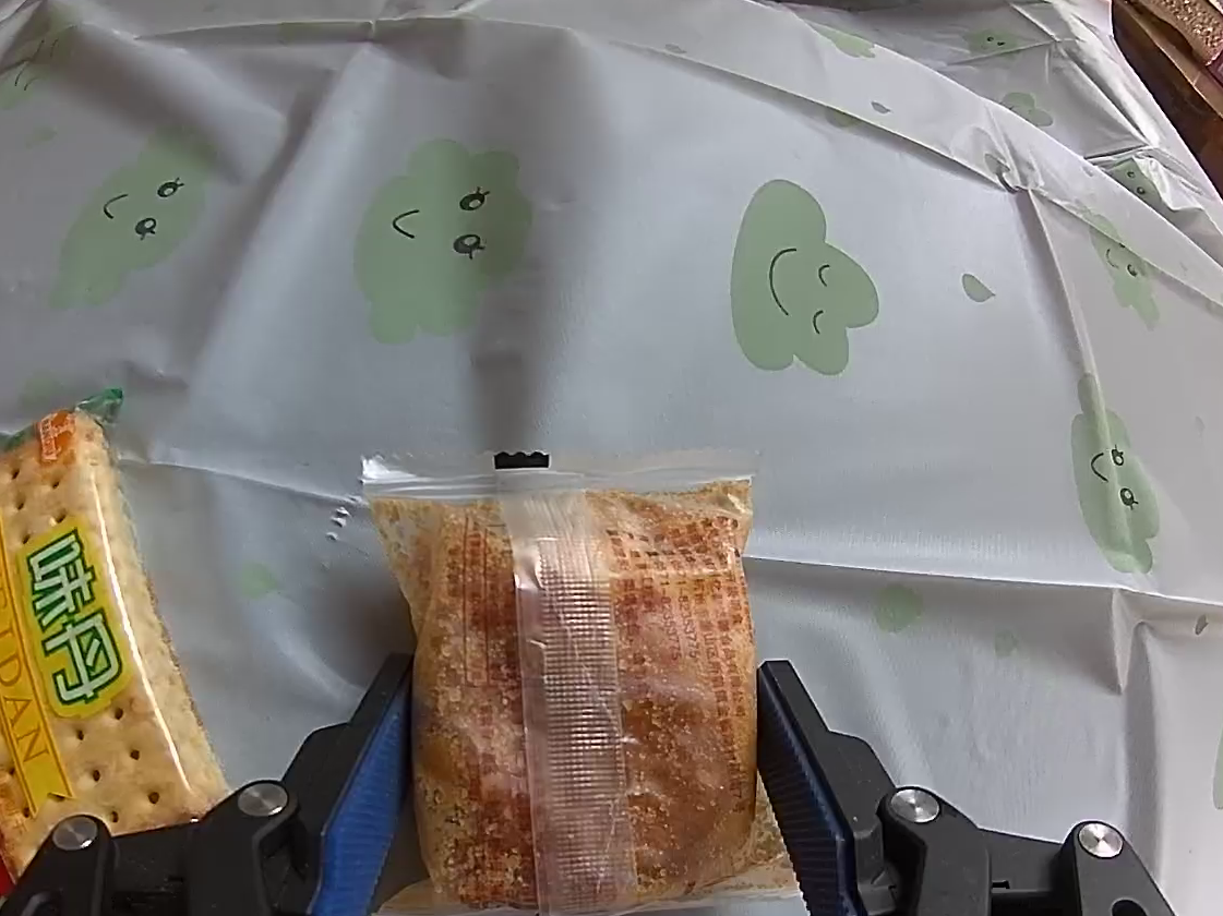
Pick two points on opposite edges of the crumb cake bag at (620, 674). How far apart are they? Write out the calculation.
True size ≈ 5.5 cm
Edges: (414, 693), (754, 662)
Size in pixels = √((754 - 414)² + (693 - 662)²) = 341 px
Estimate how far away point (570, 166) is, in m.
0.165
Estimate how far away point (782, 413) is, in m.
0.152
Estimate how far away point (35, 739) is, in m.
0.082
